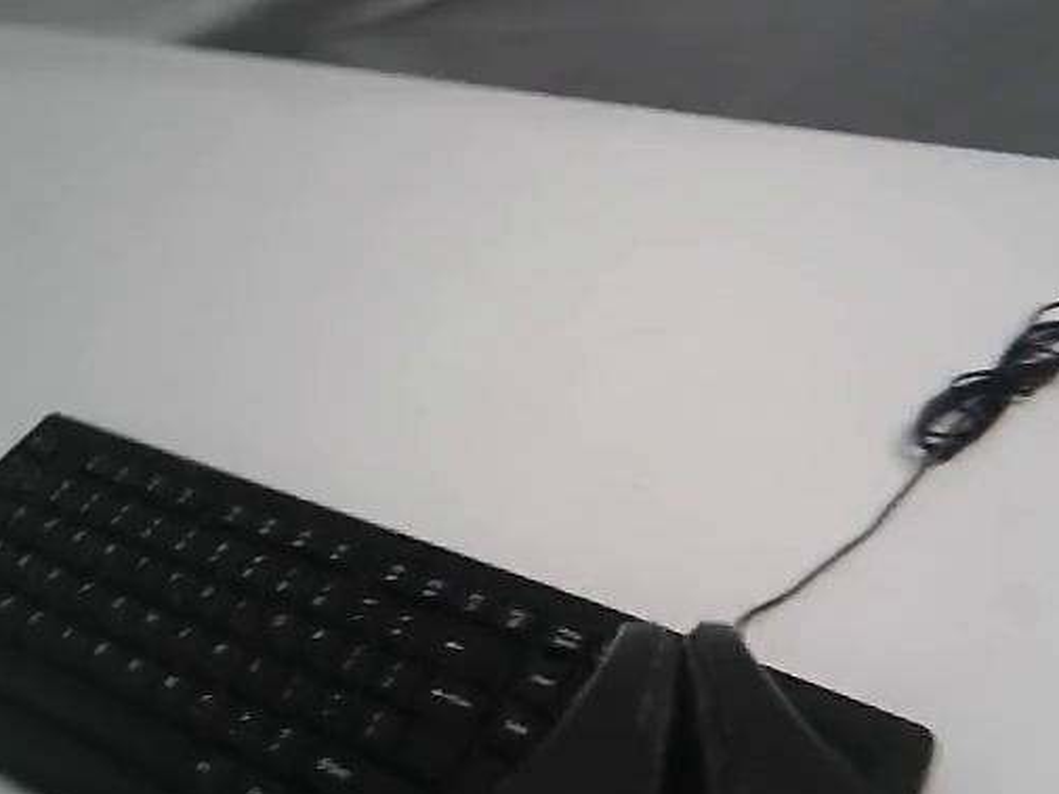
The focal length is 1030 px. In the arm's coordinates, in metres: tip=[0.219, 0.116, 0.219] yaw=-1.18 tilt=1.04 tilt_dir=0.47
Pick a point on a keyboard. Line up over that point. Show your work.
Keyboard: pixel (253, 681)
Where the gripper would land: below the picture
Gap right in the picture ≈ -0.178 m
Gap up in the picture ≈ 0.129 m
Picture right, in the arm's axes = (cos(yaw), sin(yaw)) = (cos(-1.18), sin(-1.18)) = (0.381, -0.925)
Picture up, in the arm's axes = (-sin(yaw), cos(yaw)) = (0.925, 0.381)
Move = gap right × picture right + gap up × picture up = -0.178 × (0.381, -0.925) + 0.129 × (0.925, 0.381) = (0.052, 0.214) m
New position = tip + move = (0.219, 0.116) + (0.052, 0.214) = (0.271, 0.330) m
Distance to move = √(0.052² + 0.214²) = 0.220 m
Lined up already (within 0.02 m)? 0.220 ≥ 0.02, so no
